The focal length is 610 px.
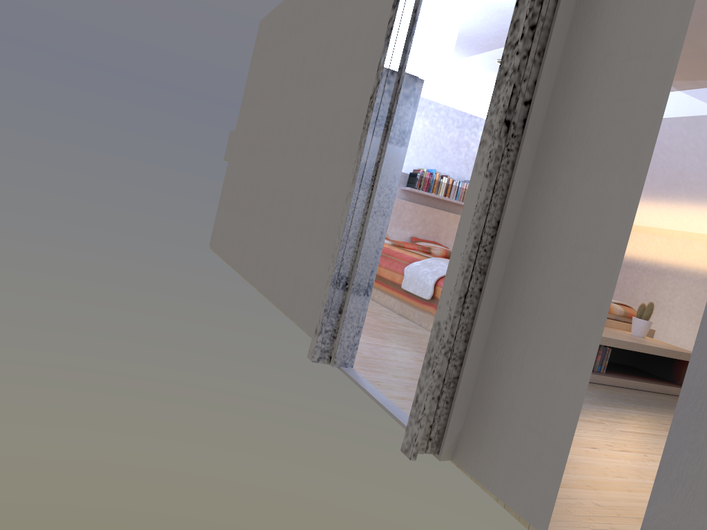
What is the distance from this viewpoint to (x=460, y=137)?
24.3ft

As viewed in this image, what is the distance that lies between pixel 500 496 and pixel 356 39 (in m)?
2.68

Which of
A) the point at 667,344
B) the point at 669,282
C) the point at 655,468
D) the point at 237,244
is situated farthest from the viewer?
the point at 669,282

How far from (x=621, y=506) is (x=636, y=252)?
17.8 ft

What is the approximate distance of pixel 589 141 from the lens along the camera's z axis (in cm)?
165

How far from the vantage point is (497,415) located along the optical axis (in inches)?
69.9

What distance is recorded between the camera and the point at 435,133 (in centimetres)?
727

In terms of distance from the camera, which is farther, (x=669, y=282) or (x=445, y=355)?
(x=669, y=282)

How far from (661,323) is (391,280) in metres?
3.15

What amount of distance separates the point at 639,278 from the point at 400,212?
107 inches

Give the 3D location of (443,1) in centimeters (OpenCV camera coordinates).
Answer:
(39, -114, 263)

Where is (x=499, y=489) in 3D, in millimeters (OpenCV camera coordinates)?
(407, 627, 1708)

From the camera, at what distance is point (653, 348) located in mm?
4035

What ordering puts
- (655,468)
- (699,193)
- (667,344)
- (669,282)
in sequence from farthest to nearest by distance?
(669,282) → (699,193) → (667,344) → (655,468)

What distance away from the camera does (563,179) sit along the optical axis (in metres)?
1.71

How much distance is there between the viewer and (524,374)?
171cm

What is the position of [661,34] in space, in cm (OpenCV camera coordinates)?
(75, -56, 150)

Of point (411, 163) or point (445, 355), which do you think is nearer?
point (445, 355)

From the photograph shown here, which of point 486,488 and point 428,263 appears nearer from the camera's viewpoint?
point 486,488

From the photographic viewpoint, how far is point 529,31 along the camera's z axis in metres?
1.80

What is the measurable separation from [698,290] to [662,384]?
2.25 metres

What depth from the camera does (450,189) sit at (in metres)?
7.24

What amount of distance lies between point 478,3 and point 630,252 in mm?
3619
